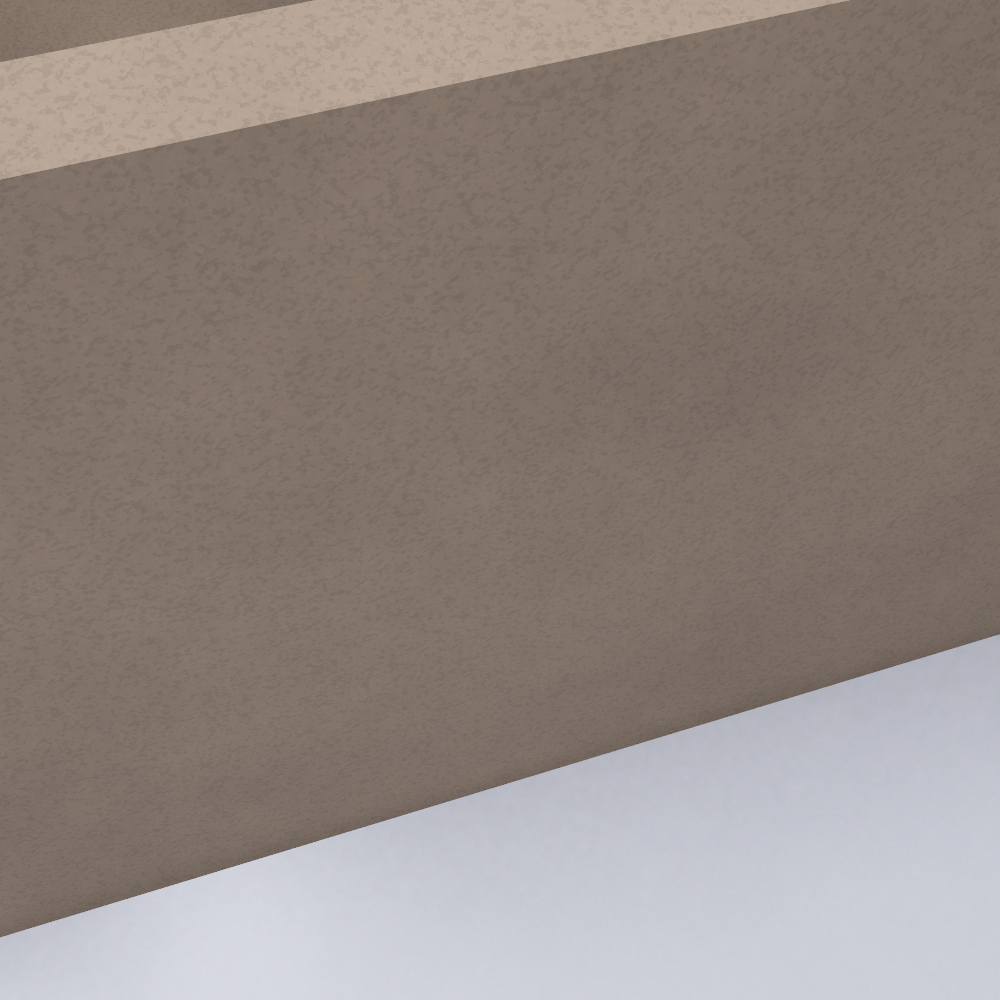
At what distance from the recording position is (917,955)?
0.28 metres

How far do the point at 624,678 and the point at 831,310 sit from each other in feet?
0.30

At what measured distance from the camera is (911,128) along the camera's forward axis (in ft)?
0.56

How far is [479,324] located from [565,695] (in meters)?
0.10

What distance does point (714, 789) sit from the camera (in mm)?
292

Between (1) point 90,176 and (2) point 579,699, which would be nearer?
(1) point 90,176

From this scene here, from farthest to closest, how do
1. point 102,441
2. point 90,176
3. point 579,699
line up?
point 579,699 → point 102,441 → point 90,176

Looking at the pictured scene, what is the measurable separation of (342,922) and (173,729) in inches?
2.49

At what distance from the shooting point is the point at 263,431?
179 mm

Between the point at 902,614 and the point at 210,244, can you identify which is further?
the point at 902,614

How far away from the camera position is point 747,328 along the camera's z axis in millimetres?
193

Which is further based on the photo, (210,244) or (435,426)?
(435,426)

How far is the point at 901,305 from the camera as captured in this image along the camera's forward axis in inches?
7.89

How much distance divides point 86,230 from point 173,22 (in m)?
0.26

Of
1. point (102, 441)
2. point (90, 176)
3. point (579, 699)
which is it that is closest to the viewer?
point (90, 176)

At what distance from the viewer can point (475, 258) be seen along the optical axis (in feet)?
0.54

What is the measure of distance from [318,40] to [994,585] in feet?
0.60

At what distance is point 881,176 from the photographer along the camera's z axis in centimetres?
17.7

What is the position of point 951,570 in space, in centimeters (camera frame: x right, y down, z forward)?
(7.6, 1.2, 27.7)

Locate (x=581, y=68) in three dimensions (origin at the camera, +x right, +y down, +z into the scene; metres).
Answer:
(0.007, -0.039, 0.148)

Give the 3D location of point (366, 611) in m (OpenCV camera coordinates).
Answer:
(-0.018, 0.015, 0.221)

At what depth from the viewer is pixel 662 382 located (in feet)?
0.65

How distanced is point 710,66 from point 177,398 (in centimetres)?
6.3
